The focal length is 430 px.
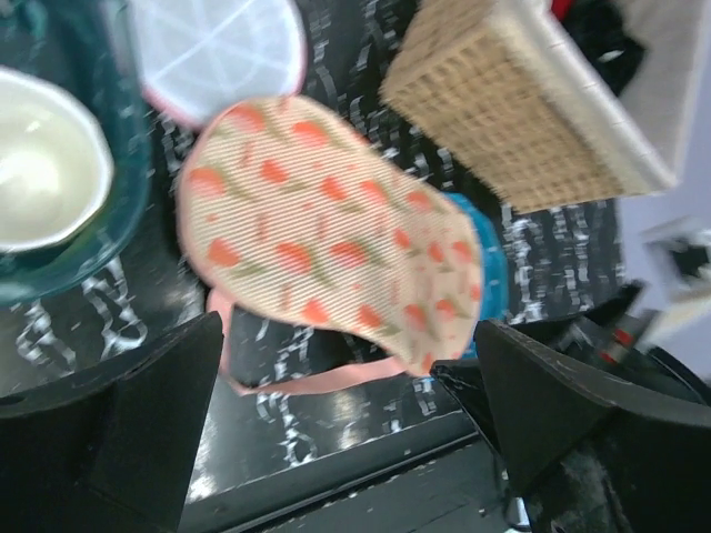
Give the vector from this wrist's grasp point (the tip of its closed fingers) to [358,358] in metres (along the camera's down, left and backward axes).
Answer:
(0.065, -0.003, -0.271)

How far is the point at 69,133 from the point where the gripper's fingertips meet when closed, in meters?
0.18

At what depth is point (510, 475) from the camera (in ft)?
0.36

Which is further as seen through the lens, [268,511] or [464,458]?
[464,458]

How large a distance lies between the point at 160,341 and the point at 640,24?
67.4 centimetres

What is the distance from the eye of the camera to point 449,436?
0.48 metres

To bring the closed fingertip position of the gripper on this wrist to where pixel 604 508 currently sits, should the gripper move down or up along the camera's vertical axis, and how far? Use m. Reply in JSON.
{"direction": "down", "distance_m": 0.020}

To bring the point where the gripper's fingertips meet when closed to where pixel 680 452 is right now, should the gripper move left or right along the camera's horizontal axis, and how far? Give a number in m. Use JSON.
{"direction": "right", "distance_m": 0.043}

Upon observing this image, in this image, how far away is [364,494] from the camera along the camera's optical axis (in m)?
0.41

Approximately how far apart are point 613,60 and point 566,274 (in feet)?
0.90

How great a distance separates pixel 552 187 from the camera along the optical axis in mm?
484

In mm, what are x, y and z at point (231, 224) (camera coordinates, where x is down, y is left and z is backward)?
(-33, 91, -316)

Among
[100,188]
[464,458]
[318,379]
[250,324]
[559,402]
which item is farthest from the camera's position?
[464,458]

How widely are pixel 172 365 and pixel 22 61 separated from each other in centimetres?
30.7

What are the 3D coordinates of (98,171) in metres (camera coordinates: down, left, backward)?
(-0.049, 0.129, -0.213)

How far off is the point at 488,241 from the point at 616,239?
328 millimetres

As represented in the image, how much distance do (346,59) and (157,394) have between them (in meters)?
0.41

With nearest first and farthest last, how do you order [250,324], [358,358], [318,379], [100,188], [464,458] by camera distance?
[100,188] → [250,324] → [318,379] → [358,358] → [464,458]

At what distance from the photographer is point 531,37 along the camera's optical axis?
1.055 ft

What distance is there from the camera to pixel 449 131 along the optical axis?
463 millimetres

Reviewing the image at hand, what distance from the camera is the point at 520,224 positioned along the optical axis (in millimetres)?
563

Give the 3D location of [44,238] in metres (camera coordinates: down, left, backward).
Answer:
(-0.015, 0.146, -0.200)

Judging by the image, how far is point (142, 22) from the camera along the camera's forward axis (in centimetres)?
32.2

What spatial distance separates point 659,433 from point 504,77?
37.4cm

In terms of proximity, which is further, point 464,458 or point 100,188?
point 464,458

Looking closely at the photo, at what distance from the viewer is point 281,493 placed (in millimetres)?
376

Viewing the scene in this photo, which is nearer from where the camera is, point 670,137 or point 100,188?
point 100,188
